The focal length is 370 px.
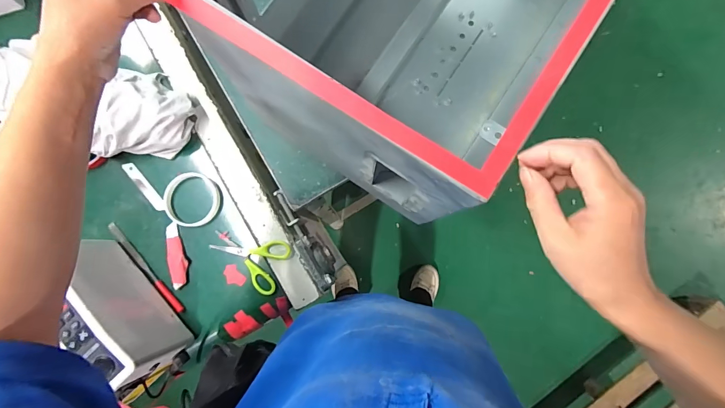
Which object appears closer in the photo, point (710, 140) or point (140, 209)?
point (140, 209)

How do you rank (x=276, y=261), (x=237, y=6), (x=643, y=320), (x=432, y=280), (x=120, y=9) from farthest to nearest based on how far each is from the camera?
(x=432, y=280)
(x=276, y=261)
(x=237, y=6)
(x=120, y=9)
(x=643, y=320)

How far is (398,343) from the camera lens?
1.154 feet

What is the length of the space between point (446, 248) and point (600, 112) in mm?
768

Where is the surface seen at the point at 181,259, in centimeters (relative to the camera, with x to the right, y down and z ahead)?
(-28.1, 8.6, 57.1)

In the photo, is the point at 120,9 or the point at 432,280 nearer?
the point at 120,9

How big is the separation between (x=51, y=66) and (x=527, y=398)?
1.496 meters

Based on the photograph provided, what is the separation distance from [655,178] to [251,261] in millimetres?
1447

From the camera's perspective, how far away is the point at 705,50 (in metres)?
1.361

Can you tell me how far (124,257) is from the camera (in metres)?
0.561

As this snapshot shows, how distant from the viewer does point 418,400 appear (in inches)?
10.07

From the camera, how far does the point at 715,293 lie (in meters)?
1.300

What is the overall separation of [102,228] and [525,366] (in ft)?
4.278

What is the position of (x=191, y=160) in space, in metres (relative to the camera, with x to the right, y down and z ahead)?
(-0.279, -0.071, 0.602)

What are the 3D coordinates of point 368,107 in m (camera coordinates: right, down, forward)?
(0.004, -0.073, 0.280)

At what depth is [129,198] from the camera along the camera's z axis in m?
0.594

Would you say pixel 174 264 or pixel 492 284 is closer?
pixel 174 264

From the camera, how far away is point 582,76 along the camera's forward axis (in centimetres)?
137.1

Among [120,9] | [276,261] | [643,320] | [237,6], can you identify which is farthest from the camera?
[276,261]

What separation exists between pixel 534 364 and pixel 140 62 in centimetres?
140.3

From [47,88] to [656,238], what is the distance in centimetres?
166.2

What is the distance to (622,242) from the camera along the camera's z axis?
21.9cm

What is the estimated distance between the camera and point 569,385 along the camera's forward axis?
1232mm
